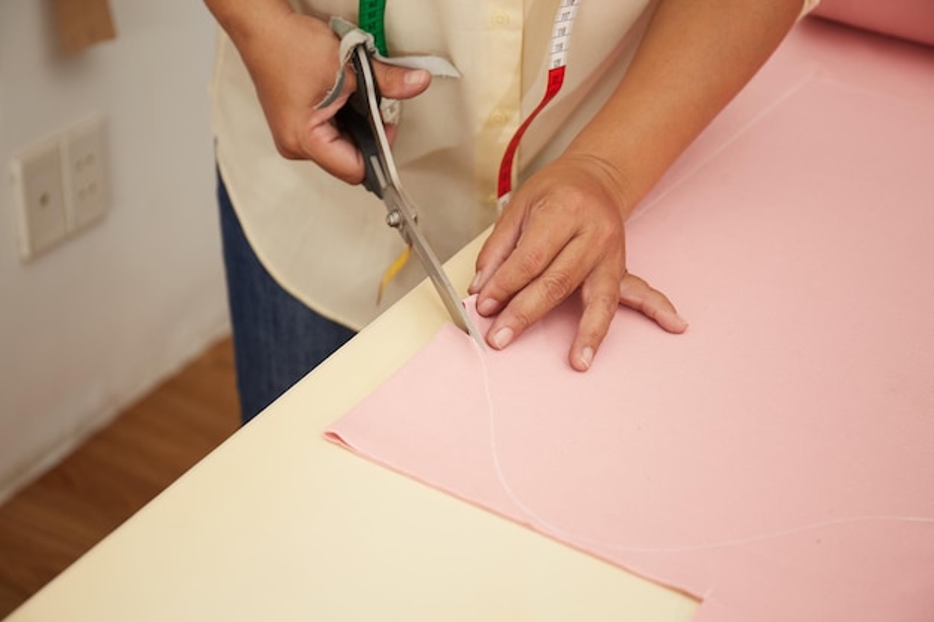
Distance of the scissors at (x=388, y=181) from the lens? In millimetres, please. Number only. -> 1083
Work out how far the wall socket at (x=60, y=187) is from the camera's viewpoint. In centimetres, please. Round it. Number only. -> 182
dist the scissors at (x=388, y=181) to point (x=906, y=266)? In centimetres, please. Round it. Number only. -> 34
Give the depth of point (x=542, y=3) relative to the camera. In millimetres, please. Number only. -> 1141
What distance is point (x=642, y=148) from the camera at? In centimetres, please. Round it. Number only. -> 111
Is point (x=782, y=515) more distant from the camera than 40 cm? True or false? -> true
